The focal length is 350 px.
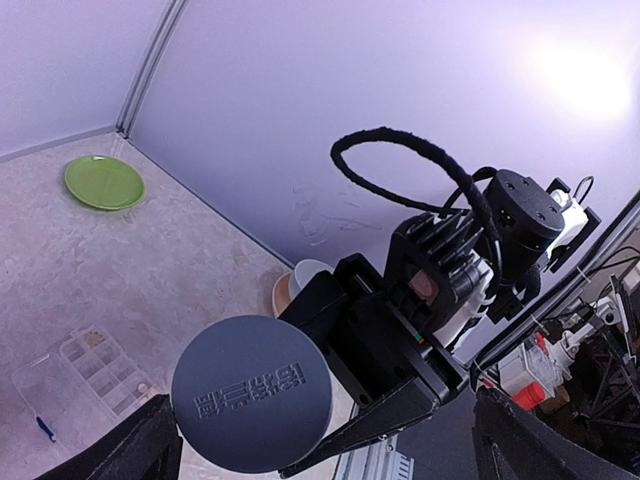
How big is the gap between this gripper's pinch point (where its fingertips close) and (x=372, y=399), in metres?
0.112

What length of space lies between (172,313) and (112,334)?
0.095 m

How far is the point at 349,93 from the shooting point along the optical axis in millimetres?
611

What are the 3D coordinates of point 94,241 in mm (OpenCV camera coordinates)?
(-333, 1, 446)

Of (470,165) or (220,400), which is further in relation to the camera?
(470,165)

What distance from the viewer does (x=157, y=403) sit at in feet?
0.280

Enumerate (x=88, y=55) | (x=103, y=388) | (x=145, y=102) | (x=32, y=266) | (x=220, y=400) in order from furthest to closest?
(x=145, y=102), (x=88, y=55), (x=32, y=266), (x=103, y=388), (x=220, y=400)

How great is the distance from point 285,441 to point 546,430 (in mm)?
70

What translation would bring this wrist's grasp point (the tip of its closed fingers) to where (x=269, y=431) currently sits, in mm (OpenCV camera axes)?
(-16, 4, -3)

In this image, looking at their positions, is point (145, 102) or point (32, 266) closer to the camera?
point (32, 266)

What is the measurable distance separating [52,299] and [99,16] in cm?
48.7

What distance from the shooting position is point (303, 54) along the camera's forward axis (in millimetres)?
600

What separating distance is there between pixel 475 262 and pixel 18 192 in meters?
0.601

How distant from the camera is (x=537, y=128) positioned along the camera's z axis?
54.0cm

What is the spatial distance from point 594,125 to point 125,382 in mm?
842

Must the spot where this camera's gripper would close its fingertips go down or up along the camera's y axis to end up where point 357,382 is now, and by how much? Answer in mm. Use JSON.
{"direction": "down", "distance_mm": 34}

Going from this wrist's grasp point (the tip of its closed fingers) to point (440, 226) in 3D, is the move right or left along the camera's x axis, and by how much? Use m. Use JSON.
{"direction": "right", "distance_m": 0.039}

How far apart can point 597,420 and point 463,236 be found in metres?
3.880

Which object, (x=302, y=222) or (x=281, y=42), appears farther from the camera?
(x=302, y=222)

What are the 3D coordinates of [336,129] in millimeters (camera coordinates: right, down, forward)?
(29, -209, 644)

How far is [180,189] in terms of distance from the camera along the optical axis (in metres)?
0.667

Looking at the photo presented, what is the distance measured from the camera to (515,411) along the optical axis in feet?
0.242

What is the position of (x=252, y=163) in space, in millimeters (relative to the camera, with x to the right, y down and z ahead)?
(-142, -160, 714)

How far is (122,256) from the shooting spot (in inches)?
18.23

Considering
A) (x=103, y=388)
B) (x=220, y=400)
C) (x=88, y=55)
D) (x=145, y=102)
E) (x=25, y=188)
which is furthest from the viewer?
(x=145, y=102)

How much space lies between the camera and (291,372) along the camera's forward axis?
0.332ft

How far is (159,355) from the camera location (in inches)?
15.28
